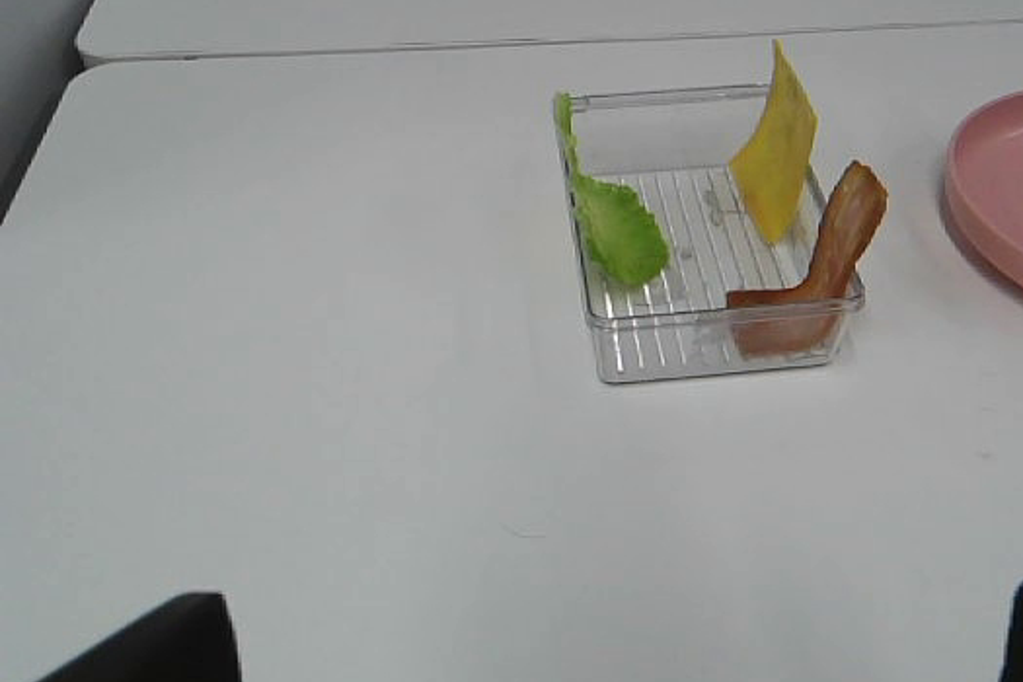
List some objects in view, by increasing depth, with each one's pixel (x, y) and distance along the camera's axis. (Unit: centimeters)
1. green lettuce leaf: [622, 236]; 51.3 cm
2. yellow cheese slice: [770, 170]; 55.3 cm
3. clear plastic basket: [675, 149]; 59.0 cm

